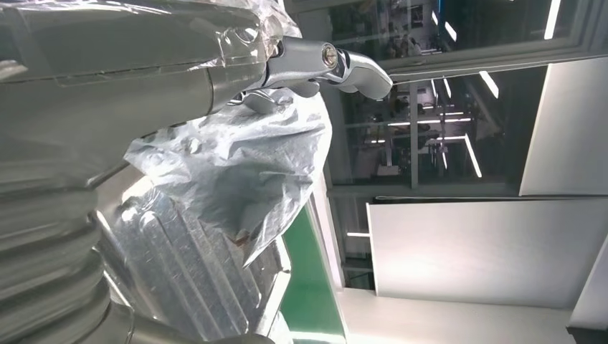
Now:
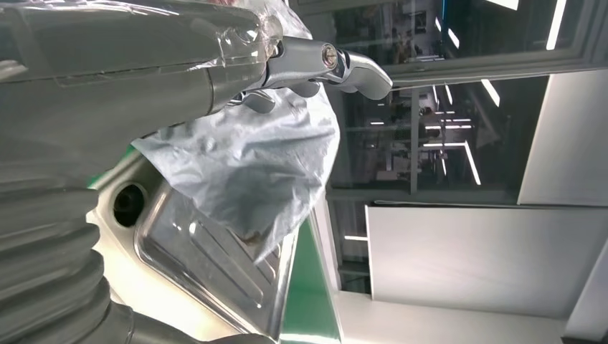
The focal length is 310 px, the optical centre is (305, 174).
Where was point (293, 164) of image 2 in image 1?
[282, 161]
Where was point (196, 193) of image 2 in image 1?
[184, 194]
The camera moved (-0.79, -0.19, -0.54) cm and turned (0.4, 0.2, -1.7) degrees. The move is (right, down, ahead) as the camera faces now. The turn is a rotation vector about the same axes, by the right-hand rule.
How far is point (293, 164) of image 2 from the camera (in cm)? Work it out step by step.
Match in image 1: (282, 161)
Lens distortion: small
Corrected for the turn = (282, 161) rotated by (-0.4, -0.2, 1.7) degrees = (281, 162)
Shift in x = 281 - 293 = -12 px
Pixels from centre = 281 - 305 = -24 px
Depth = (focal length * move right - pixels from centre * move ahead) / shift = (310 * (-0.79) - (-24) * (-0.54)) / (-12) = (-244.9 - 12.96) / (-12) = -257.86 / (-12) = 21.5 cm
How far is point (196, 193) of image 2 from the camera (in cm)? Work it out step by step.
Match in image 1: (184, 194)
Lens distortion: small
Corrected for the turn = (184, 194) rotated by (-0.4, -0.2, 1.7) degrees = (182, 193)
Shift in x = 182 - 196 = -14 px
Pixels from centre = 182 - 305 = -123 px
Depth = (focal length * move right - pixels from centre * move ahead) / shift = (310 * (-0.79) - (-123) * (-0.54)) / (-14) = (-244.9 - 66.42) / (-14) = -311.32 / (-14) = 22.2 cm
